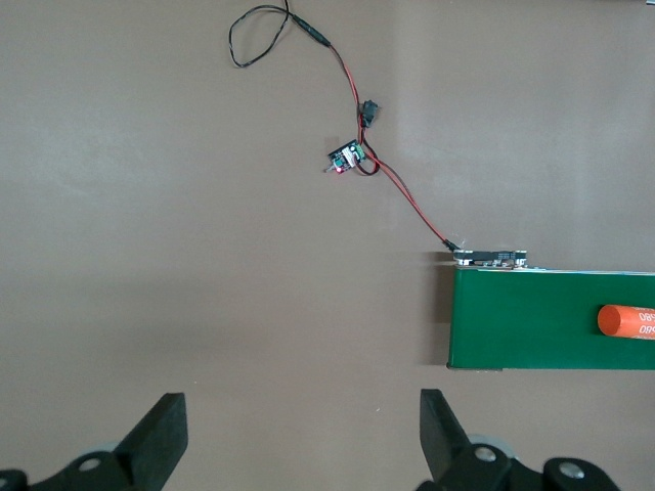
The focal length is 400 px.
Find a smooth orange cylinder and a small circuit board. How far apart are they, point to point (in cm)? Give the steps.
Smooth orange cylinder: at (619, 321), depth ~ 56.4 cm
Small circuit board: at (344, 159), depth ~ 61.0 cm
Offset across the image ~ 46.3 cm
Depth offset = 61.0 - 56.4 = 4.6 cm
Straight-line distance = sqrt(offset across the image**2 + depth offset**2) = sqrt(46.3**2 + 4.6**2) = 46.5 cm
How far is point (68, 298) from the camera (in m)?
0.622
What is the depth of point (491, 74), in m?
0.616
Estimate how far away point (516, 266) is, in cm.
60.6
